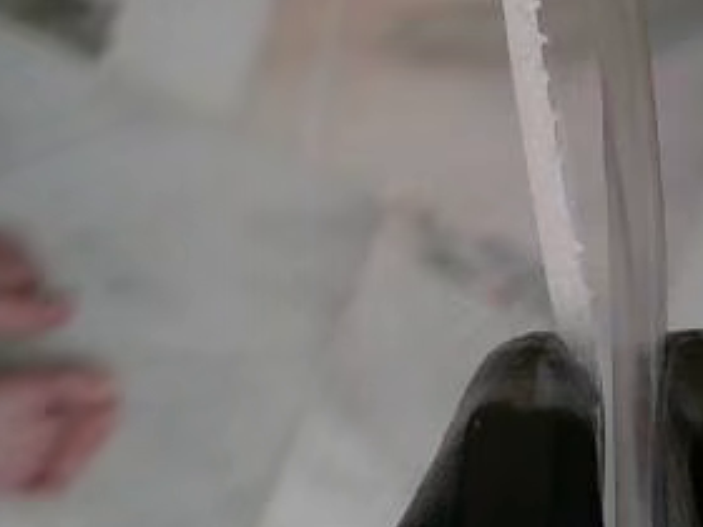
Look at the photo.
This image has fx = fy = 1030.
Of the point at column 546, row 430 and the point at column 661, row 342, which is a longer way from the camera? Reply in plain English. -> Looks like the point at column 661, row 342.
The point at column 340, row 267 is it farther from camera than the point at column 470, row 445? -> yes
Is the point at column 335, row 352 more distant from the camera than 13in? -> yes
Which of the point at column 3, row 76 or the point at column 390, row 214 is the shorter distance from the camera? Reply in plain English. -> The point at column 390, row 214 is nearer.
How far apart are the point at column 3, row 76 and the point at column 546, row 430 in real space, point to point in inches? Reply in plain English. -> Approximately 36.5in.
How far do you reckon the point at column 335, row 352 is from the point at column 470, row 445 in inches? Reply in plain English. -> ~27.2in
